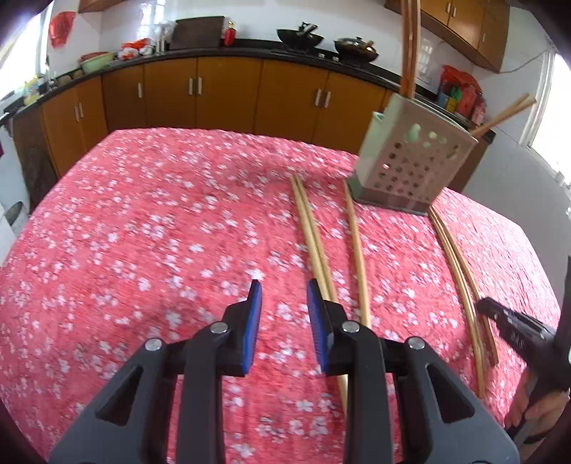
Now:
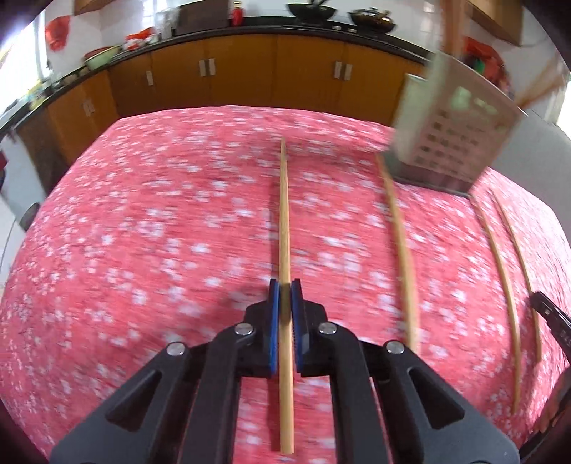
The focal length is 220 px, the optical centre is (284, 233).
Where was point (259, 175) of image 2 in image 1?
[244, 194]
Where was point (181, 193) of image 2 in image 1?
[178, 204]
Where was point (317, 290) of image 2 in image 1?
[288, 282]
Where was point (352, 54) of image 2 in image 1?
[332, 82]
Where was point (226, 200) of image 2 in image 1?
[217, 212]
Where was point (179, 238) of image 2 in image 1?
[178, 239]
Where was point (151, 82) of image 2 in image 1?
[141, 95]
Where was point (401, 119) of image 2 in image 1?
[364, 149]
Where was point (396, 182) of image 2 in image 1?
[357, 203]
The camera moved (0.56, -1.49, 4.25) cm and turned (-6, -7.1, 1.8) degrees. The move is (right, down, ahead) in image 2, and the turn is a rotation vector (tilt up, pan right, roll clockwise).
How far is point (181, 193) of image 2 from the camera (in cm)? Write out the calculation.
Same point in image 1: (178, 204)
Lens distortion: too large to triangulate
Depth by eye: about 17.7 cm
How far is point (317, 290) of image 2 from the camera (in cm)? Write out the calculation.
Same point in image 1: (288, 282)
Lens distortion: small
Corrected for the turn = (288, 282) rotated by (6, 7.1, -1.8) degrees = (316, 258)
Parallax in y = 258 - 290 = -32 px
Pixels from centre = 258 - 233 = 25 px
Depth = (focal length * move down - pixels from centre * move ahead) / parallax = (220 * (-1.49) - 25 * 4.25) / (-32) = (-327.8 - 106.25) / (-32) = -434.05 / (-32) = 13.6 cm
